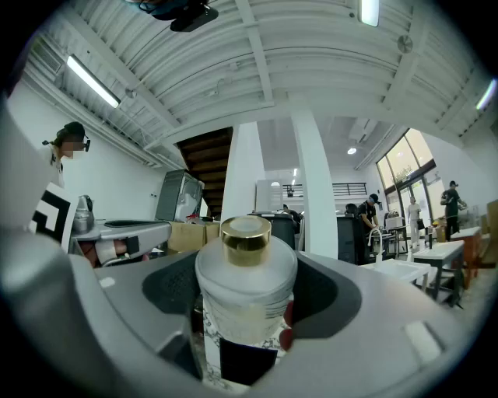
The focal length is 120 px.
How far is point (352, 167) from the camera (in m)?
4.79
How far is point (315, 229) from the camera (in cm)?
78.0
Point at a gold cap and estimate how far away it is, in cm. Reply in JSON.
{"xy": [244, 235], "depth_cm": 5.7}
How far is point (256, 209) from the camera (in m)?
2.23
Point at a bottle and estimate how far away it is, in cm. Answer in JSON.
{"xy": [246, 270], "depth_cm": 6.0}
